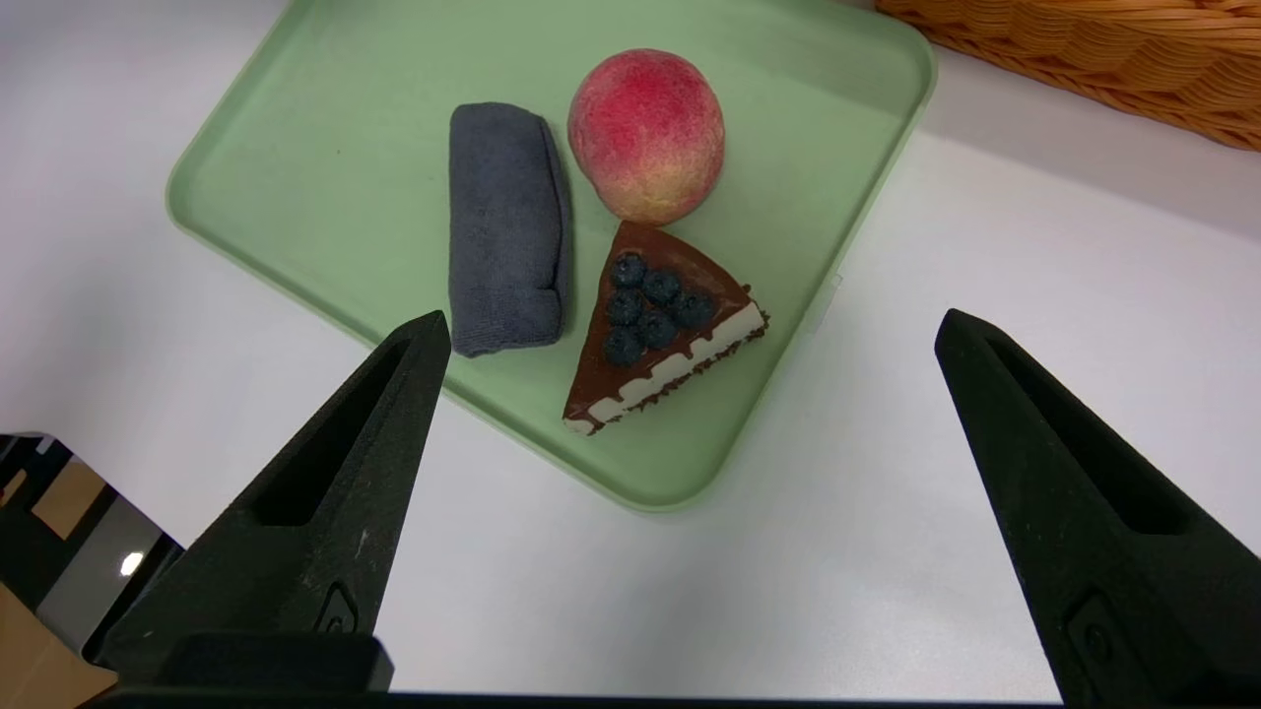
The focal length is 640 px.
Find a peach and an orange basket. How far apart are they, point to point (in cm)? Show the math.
Peach: pixel (645, 114), depth ≈ 26.0 cm
Orange basket: pixel (1154, 55), depth ≈ 24.5 cm
Difference in the image plane ≈ 19.7 cm
Depth difference = 26.0 - 24.5 = 1.5 cm
Straight-line distance = √(difference in the image plane² + depth difference²) = √(19.7² + 1.5²) = 19.8 cm
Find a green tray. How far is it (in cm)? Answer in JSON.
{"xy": [308, 178], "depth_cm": 37.7}
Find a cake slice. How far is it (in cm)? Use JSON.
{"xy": [676, 316], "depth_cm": 25.9}
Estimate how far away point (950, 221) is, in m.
0.29
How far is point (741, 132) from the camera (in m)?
0.33
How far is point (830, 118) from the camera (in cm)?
31.7
